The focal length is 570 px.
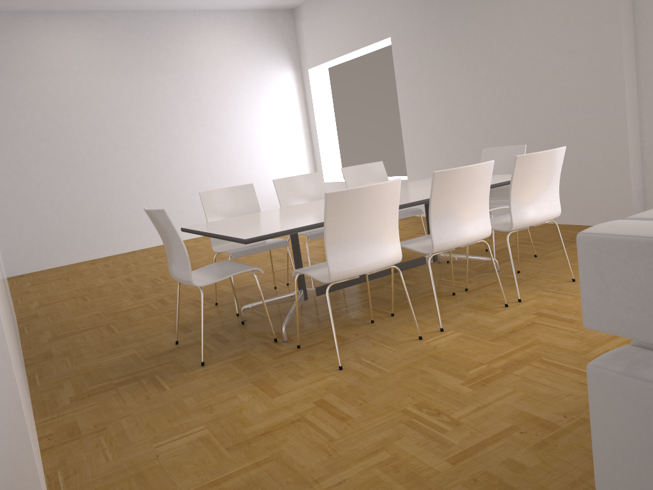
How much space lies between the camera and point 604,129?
5276mm

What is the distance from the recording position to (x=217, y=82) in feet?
29.8

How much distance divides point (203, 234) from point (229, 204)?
1058 mm

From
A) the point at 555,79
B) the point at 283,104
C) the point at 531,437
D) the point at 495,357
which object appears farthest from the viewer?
the point at 283,104

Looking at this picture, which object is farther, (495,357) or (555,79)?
(555,79)

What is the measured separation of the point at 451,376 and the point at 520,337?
0.58 metres

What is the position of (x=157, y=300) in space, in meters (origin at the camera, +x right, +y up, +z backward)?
(-1.52, -0.61, -5.08)

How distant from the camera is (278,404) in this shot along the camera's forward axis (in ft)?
8.69

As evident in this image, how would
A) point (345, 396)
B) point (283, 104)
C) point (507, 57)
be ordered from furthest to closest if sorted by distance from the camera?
point (283, 104), point (507, 57), point (345, 396)

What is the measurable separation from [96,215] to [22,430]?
7.01 m

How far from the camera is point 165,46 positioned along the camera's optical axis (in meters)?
8.62

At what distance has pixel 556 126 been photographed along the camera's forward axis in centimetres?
571

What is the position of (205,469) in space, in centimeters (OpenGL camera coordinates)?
(-47, -91, -218)

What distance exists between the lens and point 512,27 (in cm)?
592

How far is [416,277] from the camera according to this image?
4.58 meters

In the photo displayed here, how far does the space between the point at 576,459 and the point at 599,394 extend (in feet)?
1.89

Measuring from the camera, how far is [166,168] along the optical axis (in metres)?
8.74

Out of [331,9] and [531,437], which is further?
[331,9]

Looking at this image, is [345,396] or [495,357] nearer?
[345,396]

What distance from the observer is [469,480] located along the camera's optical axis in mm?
1872

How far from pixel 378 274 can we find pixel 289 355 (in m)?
1.20

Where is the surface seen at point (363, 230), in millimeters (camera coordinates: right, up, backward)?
(192, 16, -2957)

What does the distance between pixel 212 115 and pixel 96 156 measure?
1897 mm
